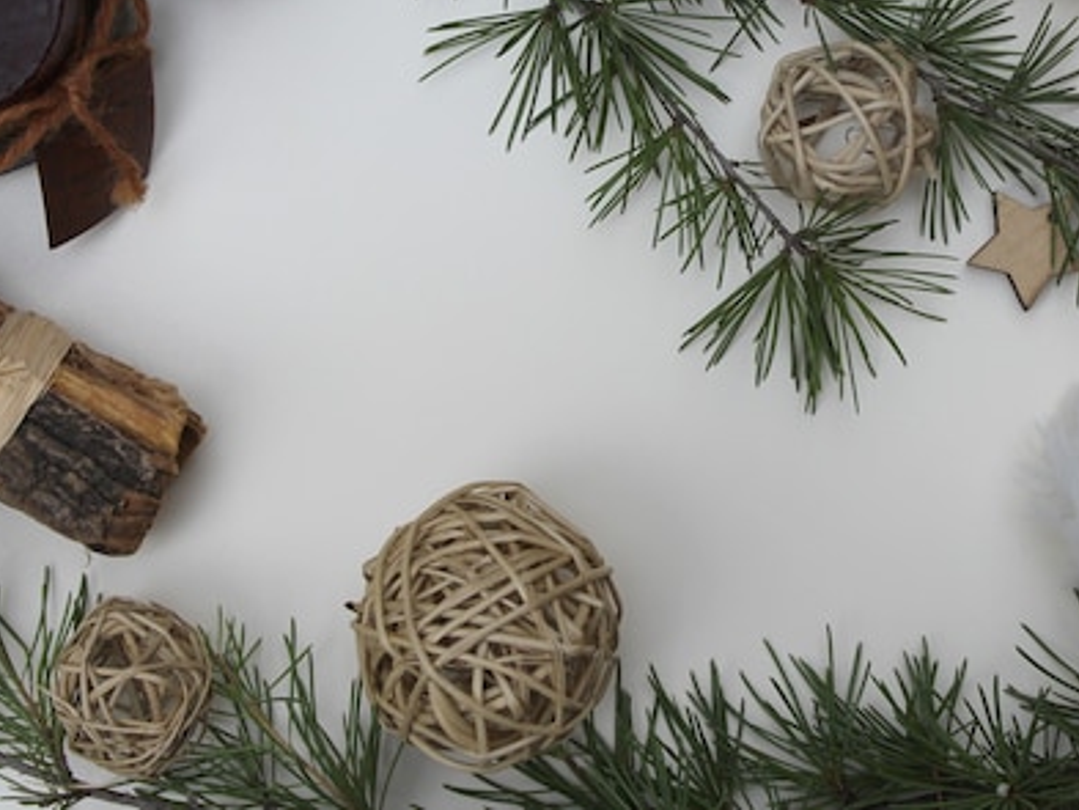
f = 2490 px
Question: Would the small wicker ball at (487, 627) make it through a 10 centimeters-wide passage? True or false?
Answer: true

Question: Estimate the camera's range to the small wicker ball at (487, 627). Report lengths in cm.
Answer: ~47.9 centimeters

